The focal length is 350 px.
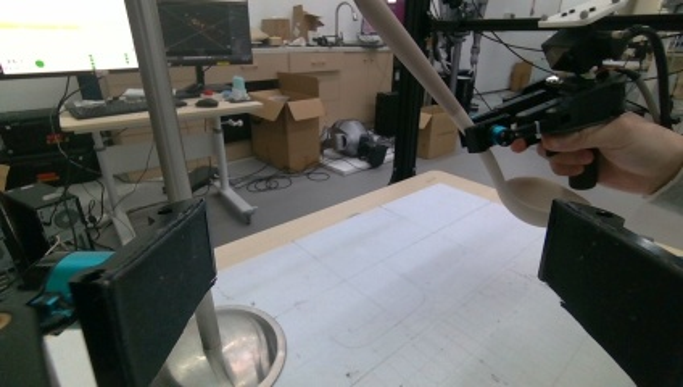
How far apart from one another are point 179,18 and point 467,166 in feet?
7.897

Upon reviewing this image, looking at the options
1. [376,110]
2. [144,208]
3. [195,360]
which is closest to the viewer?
[195,360]

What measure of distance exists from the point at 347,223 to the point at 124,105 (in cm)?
143.2

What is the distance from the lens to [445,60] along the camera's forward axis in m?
3.923

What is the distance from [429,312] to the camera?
0.429m

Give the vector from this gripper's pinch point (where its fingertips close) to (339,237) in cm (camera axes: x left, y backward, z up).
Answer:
(1.4, -47.7, -6.7)

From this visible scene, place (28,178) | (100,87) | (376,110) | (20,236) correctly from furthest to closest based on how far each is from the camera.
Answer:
(376,110)
(28,178)
(100,87)
(20,236)

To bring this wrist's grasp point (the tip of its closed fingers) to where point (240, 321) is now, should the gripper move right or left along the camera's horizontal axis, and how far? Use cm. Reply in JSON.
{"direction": "left", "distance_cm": 12.7}

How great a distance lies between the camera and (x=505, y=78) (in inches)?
199.37

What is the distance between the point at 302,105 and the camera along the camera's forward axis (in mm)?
2614

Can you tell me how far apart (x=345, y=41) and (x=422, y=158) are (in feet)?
5.156

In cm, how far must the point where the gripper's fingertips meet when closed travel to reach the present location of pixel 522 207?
27.2

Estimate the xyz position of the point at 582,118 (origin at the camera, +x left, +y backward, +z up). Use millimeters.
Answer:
(-192, -276, 60)

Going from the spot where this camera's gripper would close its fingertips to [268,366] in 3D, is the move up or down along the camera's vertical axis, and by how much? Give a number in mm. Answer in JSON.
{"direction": "down", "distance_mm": 167}

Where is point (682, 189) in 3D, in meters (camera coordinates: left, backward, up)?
(-0.296, -0.302, 0.004)

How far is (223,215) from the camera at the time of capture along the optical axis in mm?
2166

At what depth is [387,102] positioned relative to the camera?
11.599 ft

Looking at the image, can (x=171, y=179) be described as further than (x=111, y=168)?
No

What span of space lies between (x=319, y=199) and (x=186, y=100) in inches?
39.89

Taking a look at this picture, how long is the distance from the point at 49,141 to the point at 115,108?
4.093ft

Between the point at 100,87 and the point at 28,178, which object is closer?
the point at 100,87

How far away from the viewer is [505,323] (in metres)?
0.412

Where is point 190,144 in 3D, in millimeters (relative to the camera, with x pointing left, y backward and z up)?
(925, -2137, 302)

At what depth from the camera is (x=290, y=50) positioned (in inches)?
120.73

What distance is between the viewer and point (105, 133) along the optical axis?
1.979 meters

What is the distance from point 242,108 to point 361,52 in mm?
2169

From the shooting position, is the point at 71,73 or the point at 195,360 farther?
the point at 71,73
